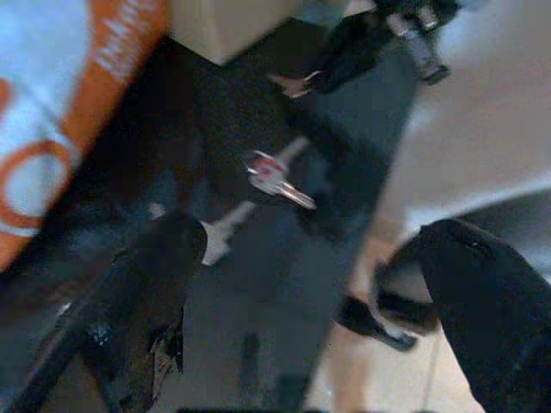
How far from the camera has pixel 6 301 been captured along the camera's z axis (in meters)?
0.218

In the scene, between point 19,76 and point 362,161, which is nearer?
point 19,76

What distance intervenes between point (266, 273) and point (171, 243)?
0.493ft

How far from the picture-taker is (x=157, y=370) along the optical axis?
0.242 ft

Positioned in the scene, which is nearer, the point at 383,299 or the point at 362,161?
the point at 362,161

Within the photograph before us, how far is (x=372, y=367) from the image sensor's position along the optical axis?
83.6cm

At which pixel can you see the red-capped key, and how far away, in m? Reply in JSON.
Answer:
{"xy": [273, 175], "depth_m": 0.253}

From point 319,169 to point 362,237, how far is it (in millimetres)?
59

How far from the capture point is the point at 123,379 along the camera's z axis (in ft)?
0.205

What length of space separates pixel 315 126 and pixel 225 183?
86 mm

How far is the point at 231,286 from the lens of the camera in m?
0.222

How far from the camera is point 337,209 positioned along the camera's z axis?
247 mm

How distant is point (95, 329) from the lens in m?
0.057

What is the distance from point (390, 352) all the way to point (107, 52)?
0.861m

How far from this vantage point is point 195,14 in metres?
0.276

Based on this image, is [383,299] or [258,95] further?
[383,299]

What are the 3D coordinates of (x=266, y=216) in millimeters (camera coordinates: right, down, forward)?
(-8, 7, 243)

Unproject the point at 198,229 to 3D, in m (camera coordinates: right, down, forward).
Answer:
(-0.022, 0.007, 0.098)
